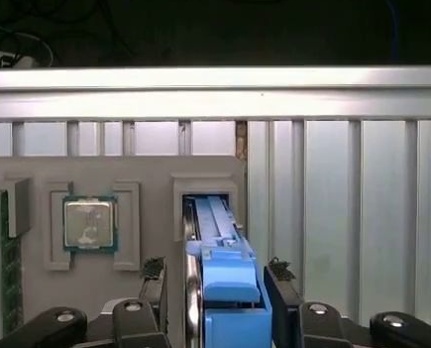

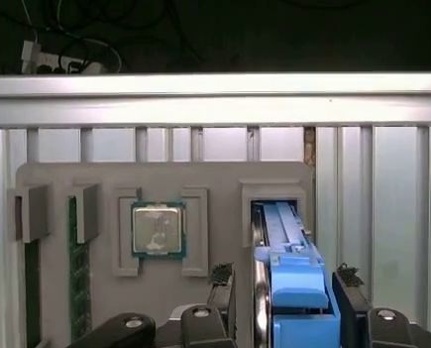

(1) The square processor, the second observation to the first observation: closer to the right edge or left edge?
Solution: left edge
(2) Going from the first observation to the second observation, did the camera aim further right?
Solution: no
